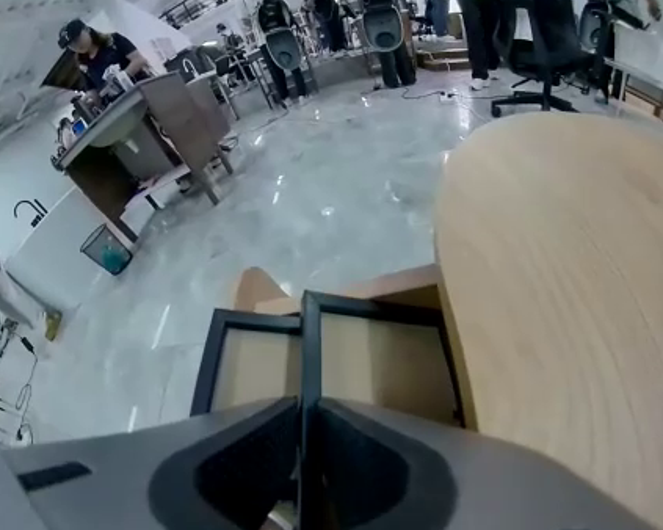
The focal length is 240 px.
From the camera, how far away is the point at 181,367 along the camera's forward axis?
2.024 feet

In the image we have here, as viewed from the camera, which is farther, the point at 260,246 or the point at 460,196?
the point at 260,246

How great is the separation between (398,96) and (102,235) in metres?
2.326

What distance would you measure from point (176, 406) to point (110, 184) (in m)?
1.563

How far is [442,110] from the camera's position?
1347 mm

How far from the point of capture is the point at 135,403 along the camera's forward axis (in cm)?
55.9

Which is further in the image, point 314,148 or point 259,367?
point 314,148

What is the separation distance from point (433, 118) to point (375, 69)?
1976 millimetres

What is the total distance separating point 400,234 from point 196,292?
76.4cm

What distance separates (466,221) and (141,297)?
49.91 inches

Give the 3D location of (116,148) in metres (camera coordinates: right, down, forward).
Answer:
(-1.452, -0.853, 1.197)

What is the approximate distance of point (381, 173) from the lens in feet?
3.300

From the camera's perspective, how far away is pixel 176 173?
133.2cm

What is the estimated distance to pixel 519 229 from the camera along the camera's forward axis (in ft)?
0.331

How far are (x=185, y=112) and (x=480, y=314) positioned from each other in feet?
5.127

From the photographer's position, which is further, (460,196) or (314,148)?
(314,148)

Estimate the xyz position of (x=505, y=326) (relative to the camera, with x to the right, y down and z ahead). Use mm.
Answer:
(64, 21, 75)

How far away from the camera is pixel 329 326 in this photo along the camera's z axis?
5.01 inches

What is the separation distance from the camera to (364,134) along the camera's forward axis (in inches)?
52.65

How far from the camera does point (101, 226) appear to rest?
3.548 ft

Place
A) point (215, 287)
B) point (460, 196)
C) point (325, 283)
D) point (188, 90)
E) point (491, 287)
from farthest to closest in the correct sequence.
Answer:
point (188, 90), point (215, 287), point (325, 283), point (460, 196), point (491, 287)

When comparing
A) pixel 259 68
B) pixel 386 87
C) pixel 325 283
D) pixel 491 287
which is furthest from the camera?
pixel 259 68

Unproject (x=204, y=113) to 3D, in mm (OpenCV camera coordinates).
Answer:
(-782, -983, 1270)
